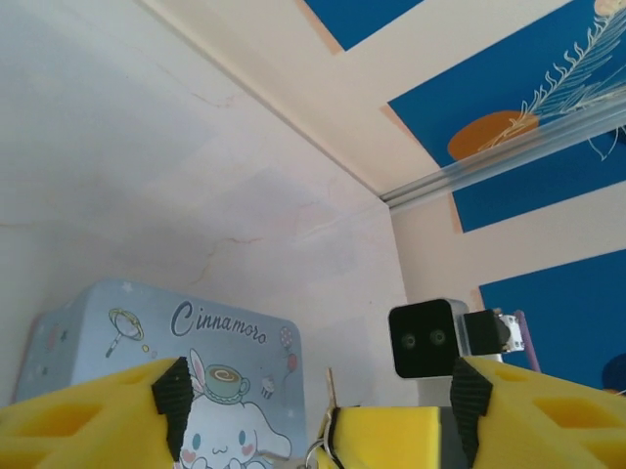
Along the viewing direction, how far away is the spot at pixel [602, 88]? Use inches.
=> 25.0 in
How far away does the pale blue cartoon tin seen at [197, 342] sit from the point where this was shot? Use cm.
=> 23.5 cm
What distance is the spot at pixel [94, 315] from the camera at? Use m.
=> 0.191 m
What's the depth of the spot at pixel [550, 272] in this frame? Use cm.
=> 65.8 cm
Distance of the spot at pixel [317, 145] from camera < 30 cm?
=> no
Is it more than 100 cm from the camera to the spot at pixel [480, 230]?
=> no
